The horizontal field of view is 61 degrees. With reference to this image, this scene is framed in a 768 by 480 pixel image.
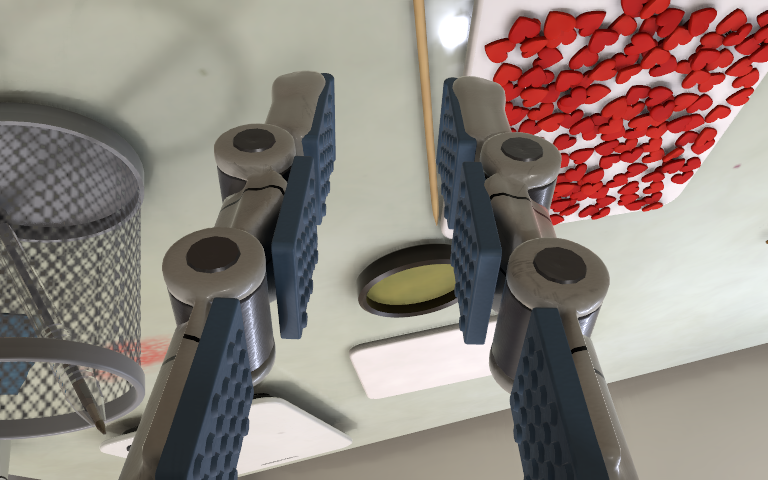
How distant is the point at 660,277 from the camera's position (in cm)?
49.8

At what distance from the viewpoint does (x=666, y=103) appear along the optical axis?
291 mm

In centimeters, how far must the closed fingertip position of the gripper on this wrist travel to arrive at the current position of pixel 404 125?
15.0

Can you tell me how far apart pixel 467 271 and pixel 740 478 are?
2.498 feet

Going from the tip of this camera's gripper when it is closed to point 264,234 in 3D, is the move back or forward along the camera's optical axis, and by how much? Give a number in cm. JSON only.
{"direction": "back", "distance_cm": 3.0}

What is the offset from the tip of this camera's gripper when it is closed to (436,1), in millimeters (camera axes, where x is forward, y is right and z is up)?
(90, 18, 67)

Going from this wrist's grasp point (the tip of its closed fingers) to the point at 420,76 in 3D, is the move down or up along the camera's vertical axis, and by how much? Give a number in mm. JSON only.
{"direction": "up", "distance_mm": 48}

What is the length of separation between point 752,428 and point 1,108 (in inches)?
31.07

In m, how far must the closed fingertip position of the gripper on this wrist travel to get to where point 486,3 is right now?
0.114

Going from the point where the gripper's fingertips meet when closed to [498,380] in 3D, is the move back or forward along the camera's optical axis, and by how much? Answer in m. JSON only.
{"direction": "back", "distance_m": 0.031}

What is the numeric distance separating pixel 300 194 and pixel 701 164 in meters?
0.317

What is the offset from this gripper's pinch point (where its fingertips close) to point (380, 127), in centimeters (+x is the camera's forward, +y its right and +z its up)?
(14.4, -0.2, 3.2)

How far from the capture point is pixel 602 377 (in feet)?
0.300

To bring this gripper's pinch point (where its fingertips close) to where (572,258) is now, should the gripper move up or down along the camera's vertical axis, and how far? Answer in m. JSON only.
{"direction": "down", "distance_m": 0.019}

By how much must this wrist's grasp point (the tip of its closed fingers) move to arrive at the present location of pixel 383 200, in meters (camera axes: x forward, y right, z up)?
(0.195, -0.001, 0.004)

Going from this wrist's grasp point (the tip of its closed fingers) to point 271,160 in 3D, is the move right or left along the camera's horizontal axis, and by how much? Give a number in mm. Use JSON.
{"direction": "left", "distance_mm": 21}

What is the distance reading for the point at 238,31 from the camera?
0.738 feet

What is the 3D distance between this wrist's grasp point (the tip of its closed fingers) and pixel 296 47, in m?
0.115

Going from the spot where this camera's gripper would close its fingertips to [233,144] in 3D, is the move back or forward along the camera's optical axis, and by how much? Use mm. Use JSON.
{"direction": "back", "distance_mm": 19}

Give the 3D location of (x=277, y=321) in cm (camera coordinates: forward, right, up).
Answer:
(43.9, -7.1, -5.5)
